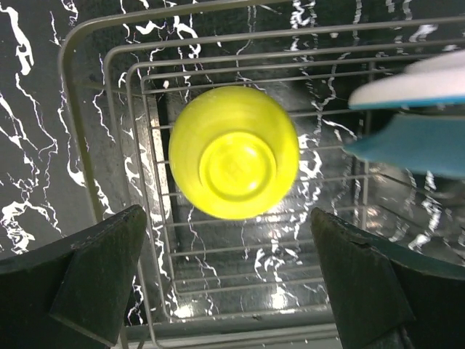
Would the gripper be moving away from the teal scalloped plate near 414,142 if it traveled left?
A) No
B) Yes
=> B
To get the teal scalloped plate near 414,142 over to the yellow-green bowl near 235,151, would it have to go right or left in the image?
A) right
B) left
=> B
